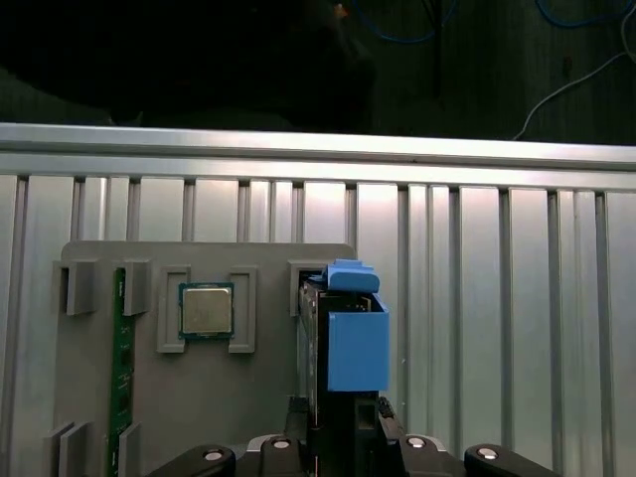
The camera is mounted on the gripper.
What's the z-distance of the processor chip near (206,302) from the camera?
Close to 260 millimetres.
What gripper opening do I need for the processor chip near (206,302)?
That'd be about 33 millimetres.
